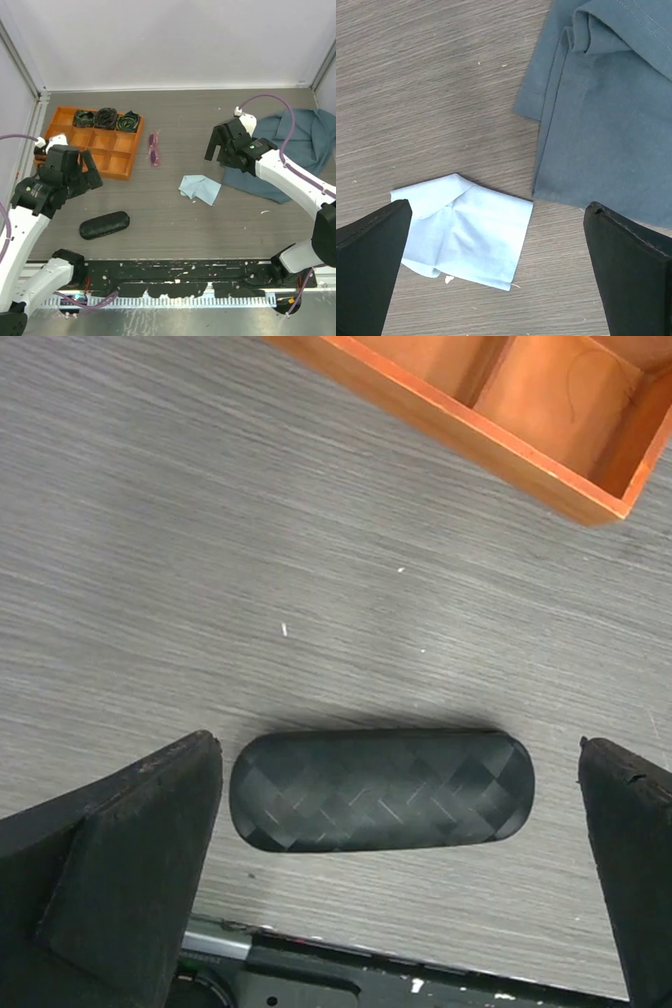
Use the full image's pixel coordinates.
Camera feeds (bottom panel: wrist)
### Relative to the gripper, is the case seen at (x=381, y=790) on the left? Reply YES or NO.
YES

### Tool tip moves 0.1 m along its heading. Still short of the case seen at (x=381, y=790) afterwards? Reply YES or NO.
NO

